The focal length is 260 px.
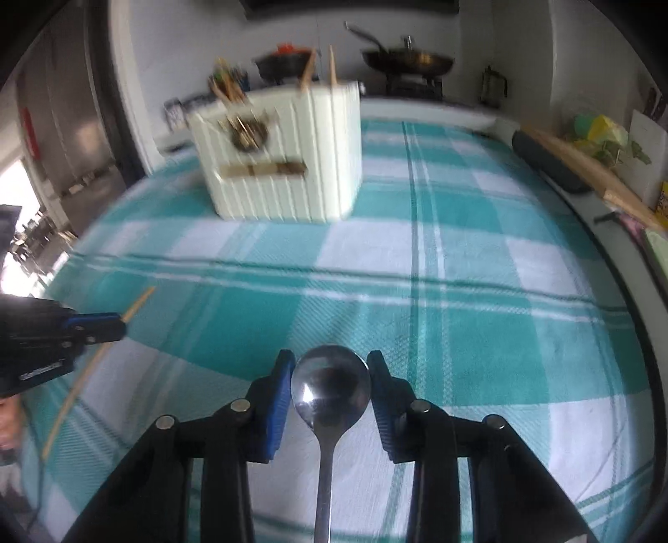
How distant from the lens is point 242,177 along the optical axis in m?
0.223

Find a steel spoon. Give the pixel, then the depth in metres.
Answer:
(330, 386), 0.102 metres

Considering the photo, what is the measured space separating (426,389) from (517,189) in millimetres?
339

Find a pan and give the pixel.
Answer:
(407, 62)

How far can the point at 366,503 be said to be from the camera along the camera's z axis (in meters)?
0.093

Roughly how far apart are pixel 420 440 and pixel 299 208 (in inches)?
8.66

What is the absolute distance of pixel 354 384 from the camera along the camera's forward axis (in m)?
0.101

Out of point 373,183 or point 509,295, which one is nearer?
point 509,295

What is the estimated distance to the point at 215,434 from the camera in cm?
6.2

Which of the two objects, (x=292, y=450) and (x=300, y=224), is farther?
(x=300, y=224)

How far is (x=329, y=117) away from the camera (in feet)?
0.551

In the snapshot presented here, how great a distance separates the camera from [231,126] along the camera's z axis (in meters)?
0.179

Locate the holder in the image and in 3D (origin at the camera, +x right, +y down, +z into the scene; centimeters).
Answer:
(279,158), at (-4.3, -11.3, 20.0)

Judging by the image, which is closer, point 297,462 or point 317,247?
point 297,462

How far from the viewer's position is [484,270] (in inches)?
7.37

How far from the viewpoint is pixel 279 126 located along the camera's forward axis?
0.175m

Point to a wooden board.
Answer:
(585, 166)

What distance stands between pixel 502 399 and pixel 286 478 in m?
0.131

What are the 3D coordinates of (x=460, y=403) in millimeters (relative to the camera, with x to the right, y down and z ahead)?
(75, 66, 122)

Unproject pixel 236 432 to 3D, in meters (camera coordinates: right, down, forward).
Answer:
(-0.028, 0.043, 0.065)

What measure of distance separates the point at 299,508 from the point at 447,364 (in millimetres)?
117
